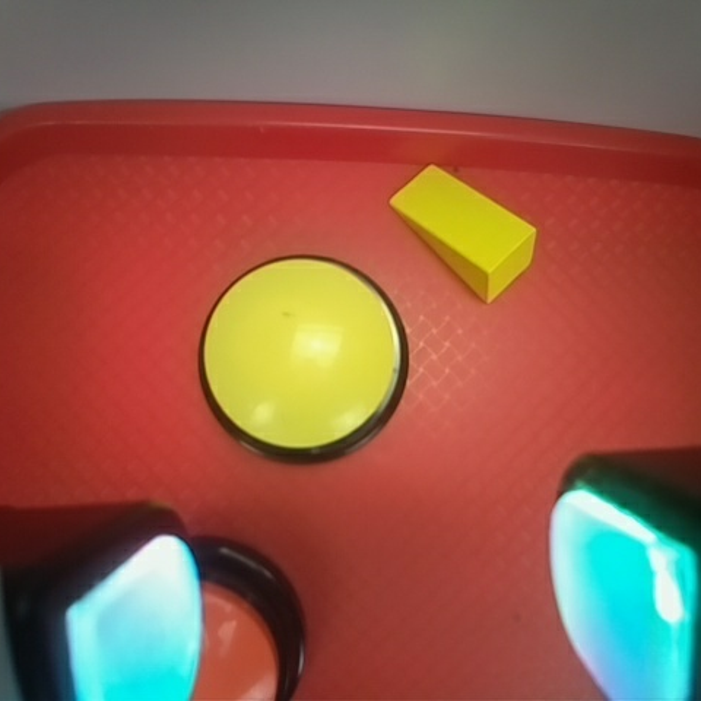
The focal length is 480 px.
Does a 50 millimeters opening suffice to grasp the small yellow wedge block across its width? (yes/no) Yes.
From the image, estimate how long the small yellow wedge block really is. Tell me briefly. The span of the small yellow wedge block along its longest direction is 65 millimeters.
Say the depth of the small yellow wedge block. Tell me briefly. Measured from the camera, the small yellow wedge block is 202 millimeters away.
